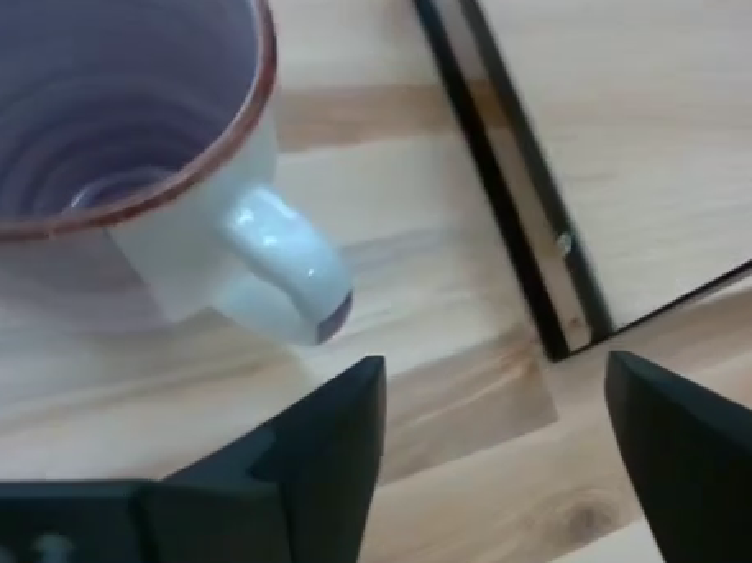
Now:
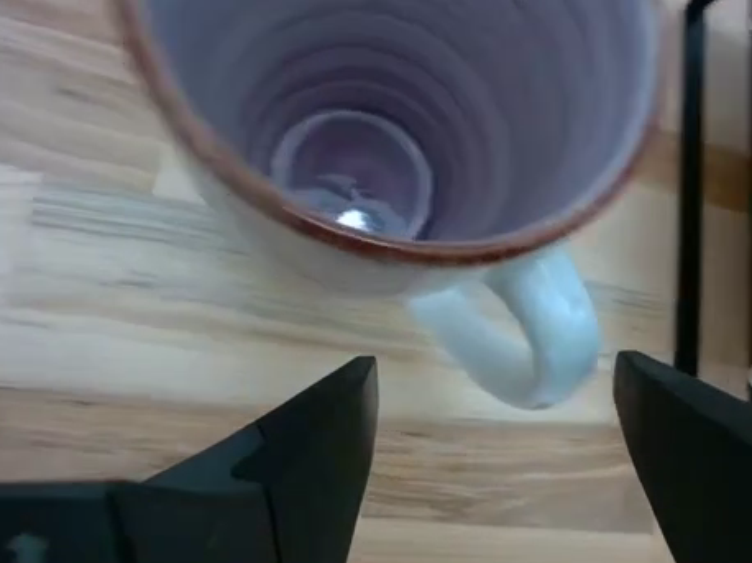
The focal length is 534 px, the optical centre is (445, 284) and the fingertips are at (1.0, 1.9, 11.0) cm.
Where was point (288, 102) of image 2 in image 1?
[45, 191]
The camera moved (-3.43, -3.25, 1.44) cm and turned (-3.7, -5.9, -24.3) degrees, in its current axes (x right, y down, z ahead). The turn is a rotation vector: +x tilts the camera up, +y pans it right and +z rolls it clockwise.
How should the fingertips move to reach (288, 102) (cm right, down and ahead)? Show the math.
Same point in image 1: (45, 191)
Lens distortion: small
Without the rotation = (45, 191) rotated by (3.7, 5.9, 24.3) degrees = (192, 23)
Parallax in x = 192 − 288 = -96 px
Pixels from centre = 192 − 445 = -253 px
Depth = (focal length × move right − pixels from centre × move ahead) / parallax = (534 × (-3.43) − (-253) × 1.44) / (-96) = (-1831.62 − (-364.32)) / (-96) = -1467.3 / (-96) = 15.3 cm
Right of the camera = (x − centre x) × depth / focal length = (288 − 445) × 15.3 / 534 = -4.5 cm
Down from the camera = (y − centre y) × depth / focal length = (102 − 284) × 15.3 / 534 = -5.2 cm
From the fingertips = (right, down, depth) − fingertips = (-4.5, -5.2, 15.3) − (1.0, 1.9, 11.0) = (-5.5, -7.1, 4.3) cm
Between the fingers? no
